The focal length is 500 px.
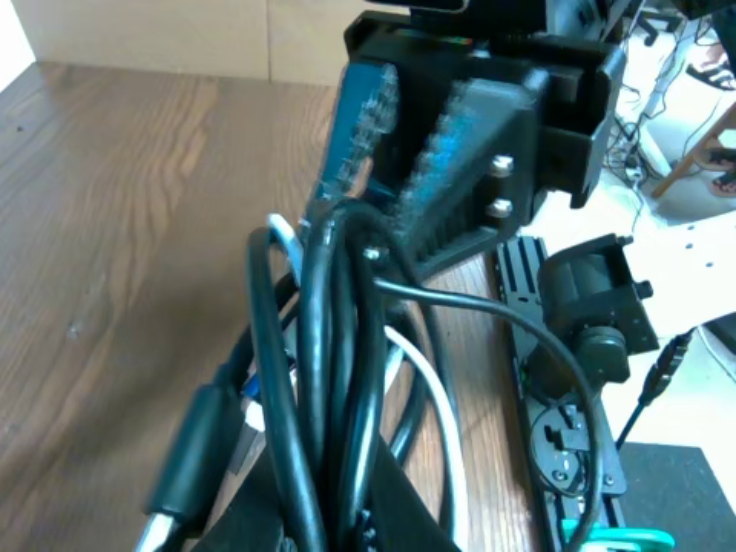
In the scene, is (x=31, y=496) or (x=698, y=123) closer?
(x=31, y=496)

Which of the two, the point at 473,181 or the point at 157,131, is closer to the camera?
the point at 473,181

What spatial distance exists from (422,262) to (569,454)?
0.326 metres

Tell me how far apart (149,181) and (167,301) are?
210mm

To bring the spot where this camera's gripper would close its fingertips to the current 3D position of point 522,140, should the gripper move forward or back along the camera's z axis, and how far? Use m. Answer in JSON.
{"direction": "forward", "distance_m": 0.064}

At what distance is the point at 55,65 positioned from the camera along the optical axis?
81.4 centimetres

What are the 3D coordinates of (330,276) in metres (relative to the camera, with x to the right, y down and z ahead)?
(-0.007, 0.000, 0.088)

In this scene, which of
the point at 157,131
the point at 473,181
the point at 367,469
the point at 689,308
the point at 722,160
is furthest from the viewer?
the point at 722,160

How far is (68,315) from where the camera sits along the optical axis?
18.90 inches

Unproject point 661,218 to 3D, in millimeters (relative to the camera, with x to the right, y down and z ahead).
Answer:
(1199, -236, 2130)

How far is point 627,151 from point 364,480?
272.7 cm

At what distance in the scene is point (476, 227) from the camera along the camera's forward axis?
0.185 meters

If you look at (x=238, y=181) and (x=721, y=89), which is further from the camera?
(x=721, y=89)

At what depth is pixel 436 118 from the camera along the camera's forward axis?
7.27 inches

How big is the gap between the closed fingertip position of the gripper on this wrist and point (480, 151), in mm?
100

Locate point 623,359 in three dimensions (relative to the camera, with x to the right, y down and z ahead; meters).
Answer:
(0.178, 0.059, 0.363)

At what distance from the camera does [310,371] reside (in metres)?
0.078

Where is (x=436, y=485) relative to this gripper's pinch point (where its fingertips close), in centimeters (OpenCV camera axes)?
(6.4, 13.9, 32.2)

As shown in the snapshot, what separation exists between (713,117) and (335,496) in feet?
9.084

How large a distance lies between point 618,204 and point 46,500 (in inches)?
90.52

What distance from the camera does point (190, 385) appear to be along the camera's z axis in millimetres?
446

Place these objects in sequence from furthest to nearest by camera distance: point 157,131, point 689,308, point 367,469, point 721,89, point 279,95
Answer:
point 721,89
point 279,95
point 157,131
point 689,308
point 367,469

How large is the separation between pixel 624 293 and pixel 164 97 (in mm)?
724

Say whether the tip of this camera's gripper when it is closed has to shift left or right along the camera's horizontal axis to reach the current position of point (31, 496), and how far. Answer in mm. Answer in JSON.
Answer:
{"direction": "left", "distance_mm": 254}

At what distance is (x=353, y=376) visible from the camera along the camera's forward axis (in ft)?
0.272

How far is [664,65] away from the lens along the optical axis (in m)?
2.352

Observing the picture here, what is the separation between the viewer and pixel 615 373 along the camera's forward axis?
1.230ft
